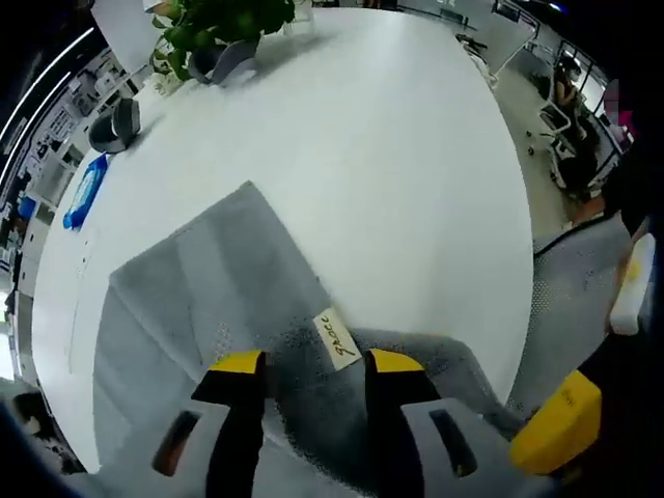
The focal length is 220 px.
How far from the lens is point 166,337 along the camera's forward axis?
14.7cm

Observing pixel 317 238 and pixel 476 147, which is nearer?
pixel 317 238

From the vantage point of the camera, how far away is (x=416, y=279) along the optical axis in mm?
153

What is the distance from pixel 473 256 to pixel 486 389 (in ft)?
0.367

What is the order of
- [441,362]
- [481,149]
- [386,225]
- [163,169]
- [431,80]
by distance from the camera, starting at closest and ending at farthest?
1. [441,362]
2. [386,225]
3. [481,149]
4. [163,169]
5. [431,80]

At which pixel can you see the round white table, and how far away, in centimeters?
(394, 157), 19.3 centimeters

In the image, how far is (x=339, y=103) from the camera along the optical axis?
23.1 cm

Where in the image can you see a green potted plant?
[218,26]

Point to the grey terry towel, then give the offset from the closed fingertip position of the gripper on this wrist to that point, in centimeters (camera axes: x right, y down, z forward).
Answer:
(218, 280), offset (-8.4, -2.8, 4.1)

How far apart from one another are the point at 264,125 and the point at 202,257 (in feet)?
0.566

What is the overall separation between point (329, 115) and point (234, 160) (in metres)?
0.120

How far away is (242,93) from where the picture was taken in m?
0.270

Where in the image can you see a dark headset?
(114,125)

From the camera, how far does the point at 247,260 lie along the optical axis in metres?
0.167

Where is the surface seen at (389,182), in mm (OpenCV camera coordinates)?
(58, -63, 183)

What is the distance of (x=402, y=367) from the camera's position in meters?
0.081

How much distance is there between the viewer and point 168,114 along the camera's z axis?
11.56 inches

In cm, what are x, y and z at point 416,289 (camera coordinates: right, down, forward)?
(6.8, 2.7, 15.0)

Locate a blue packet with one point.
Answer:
(83, 192)

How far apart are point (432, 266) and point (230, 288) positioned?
0.158 m

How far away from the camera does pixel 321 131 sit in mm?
213

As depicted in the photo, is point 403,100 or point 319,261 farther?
point 403,100
